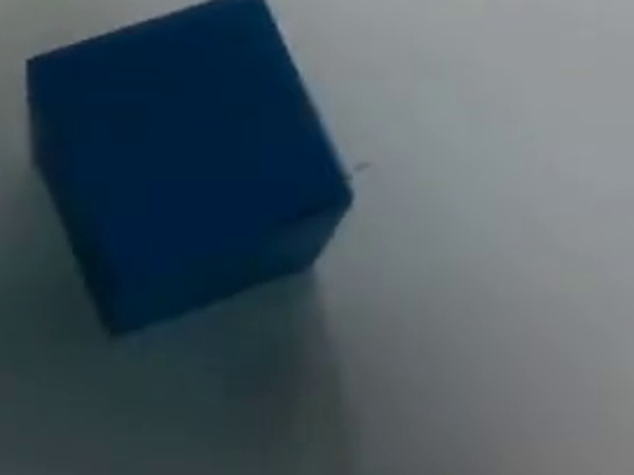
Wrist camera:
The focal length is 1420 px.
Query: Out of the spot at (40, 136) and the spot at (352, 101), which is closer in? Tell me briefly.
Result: The spot at (40, 136), it seems.
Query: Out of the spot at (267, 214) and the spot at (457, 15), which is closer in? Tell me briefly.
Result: The spot at (267, 214), it seems.
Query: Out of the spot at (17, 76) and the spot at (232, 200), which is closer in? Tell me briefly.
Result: The spot at (232, 200), it seems.
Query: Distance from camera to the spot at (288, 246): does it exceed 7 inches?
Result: Yes
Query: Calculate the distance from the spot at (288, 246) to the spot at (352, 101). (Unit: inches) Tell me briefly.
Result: They're about 2.4 inches apart.
